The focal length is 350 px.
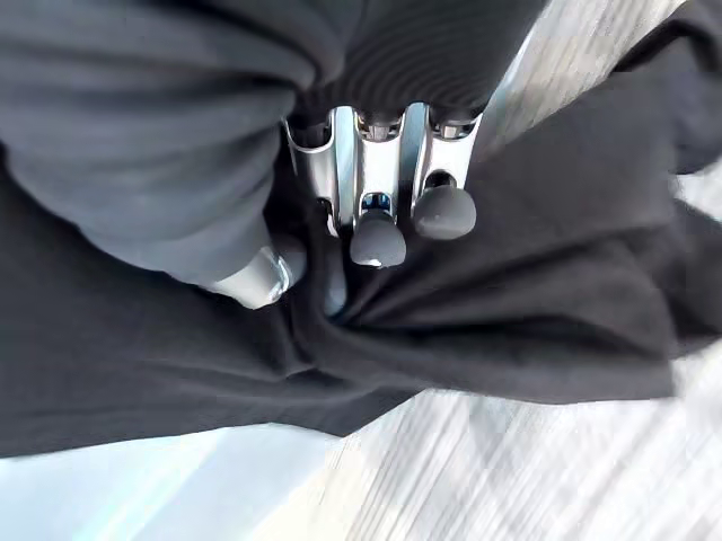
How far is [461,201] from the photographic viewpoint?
0.353ft

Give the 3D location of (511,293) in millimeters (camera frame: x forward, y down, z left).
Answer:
(146, 3, -69)

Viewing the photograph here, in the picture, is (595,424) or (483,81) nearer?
(483,81)

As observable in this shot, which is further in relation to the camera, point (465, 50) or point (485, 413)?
point (485, 413)

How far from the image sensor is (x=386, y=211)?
4.84 inches

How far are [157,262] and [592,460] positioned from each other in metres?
0.366

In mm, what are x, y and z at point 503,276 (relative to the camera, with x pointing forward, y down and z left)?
(148, -4, -67)

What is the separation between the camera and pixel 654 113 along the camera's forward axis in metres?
0.193

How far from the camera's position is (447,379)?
14.4cm

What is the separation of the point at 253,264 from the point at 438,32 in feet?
0.209

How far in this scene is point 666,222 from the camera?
0.204m

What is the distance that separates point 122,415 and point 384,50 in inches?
5.80

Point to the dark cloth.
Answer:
(540, 306)

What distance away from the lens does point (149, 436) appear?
153mm

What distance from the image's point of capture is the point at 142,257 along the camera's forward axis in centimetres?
7.3

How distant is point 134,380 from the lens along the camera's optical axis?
126 millimetres

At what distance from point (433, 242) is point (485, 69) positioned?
0.076 meters

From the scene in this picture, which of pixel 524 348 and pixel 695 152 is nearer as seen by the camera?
pixel 524 348
